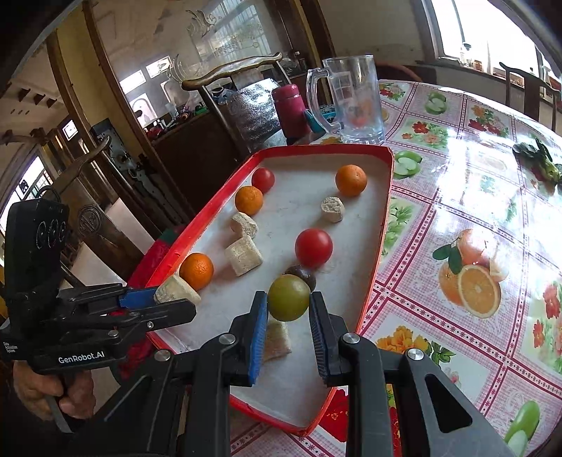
Tell me how far into the scene the spot at (279, 269) sits, measured from the camera. Use inches.

I'd estimate 7.7 inches.

what depth is the spot at (399, 217) at
Use inches.

I'd estimate 7.7 inches.

Would you say the spot at (190, 231) or the spot at (368, 238) is farther from the camera?

The more distant is the spot at (190, 231).

Identify whichever of the spot at (136, 226) and the spot at (233, 325) lies farther from the camera.

My answer is the spot at (136, 226).

What's the distance to the spot at (382, 103) from the camera position? Use inches.

Estimated at 13.6 inches.

